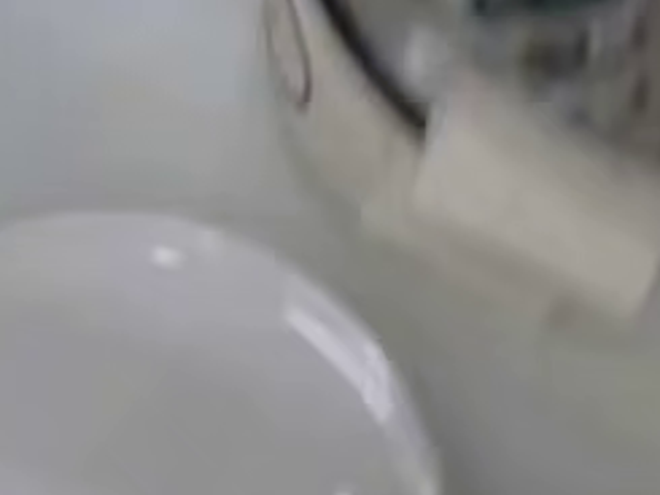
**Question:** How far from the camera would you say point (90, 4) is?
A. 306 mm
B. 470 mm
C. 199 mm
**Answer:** B

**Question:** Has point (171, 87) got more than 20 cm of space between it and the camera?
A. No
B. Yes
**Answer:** B

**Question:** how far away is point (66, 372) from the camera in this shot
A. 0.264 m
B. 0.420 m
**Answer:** B

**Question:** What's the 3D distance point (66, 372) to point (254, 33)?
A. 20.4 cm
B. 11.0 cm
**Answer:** A

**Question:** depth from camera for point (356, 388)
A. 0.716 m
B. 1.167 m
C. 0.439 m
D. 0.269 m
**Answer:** C

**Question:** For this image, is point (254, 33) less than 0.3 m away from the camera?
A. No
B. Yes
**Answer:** A

